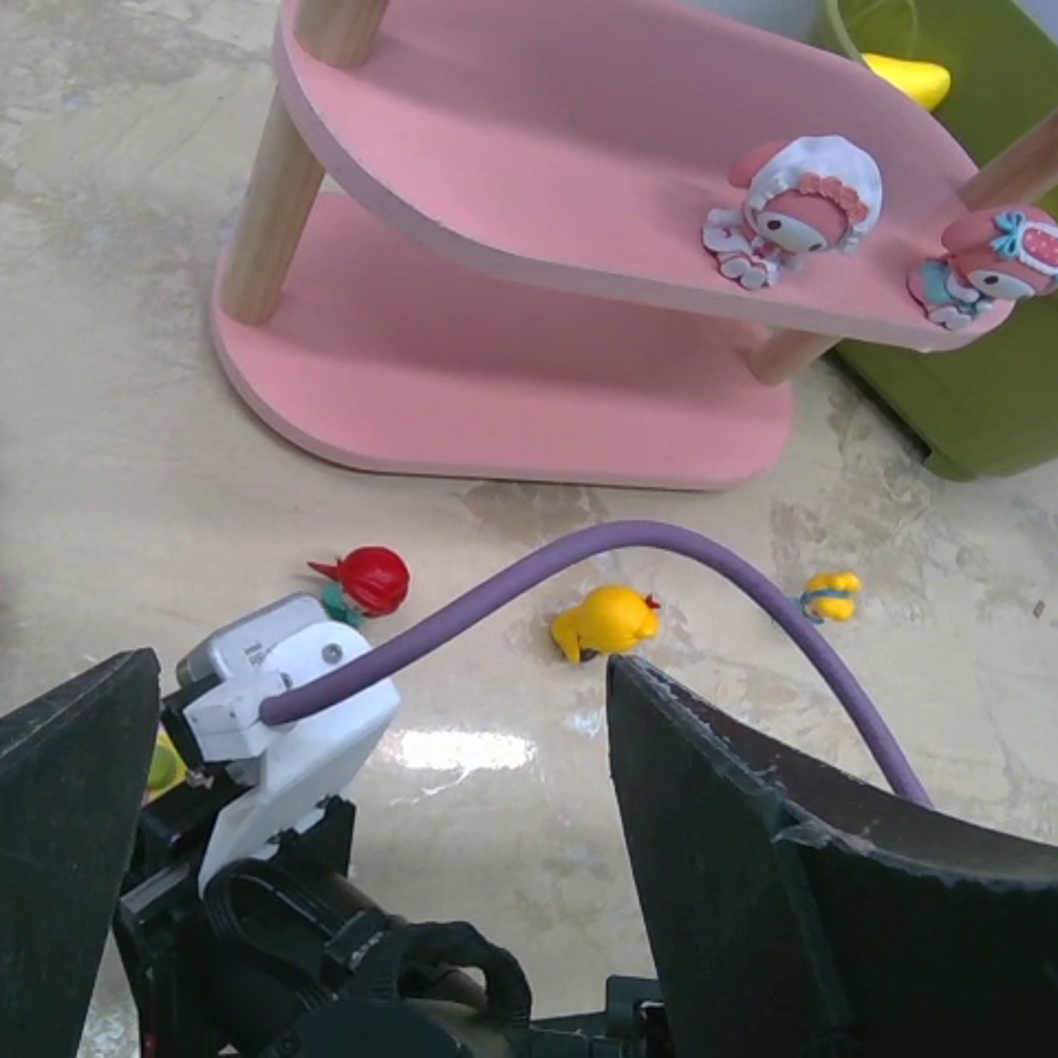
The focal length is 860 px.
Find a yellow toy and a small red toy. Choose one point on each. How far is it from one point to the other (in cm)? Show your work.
Yellow toy: at (616, 618), depth ≈ 43.8 cm
Small red toy: at (371, 578), depth ≈ 40.1 cm
Offset across the image ≈ 12.4 cm
Depth offset = 43.8 - 40.1 = 3.7 cm
Total distance = √(offset across the image² + depth offset²) = √(12.4² + 3.7²) = 12.9 cm
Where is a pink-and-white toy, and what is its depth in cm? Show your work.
Pixel: (812, 188)
Opposite edges: (765, 144), (810, 251)
Span in the image = √((810 - 765)² + (251 - 144)²) = 116 px
Physical span ≈ 4.4 cm
Distance from the camera = focal length × physical span / span in the image = 860 × 4.4 / 116 = 32.6 cm
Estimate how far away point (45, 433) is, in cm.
41.7
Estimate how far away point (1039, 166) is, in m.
0.420
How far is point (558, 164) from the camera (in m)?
0.336
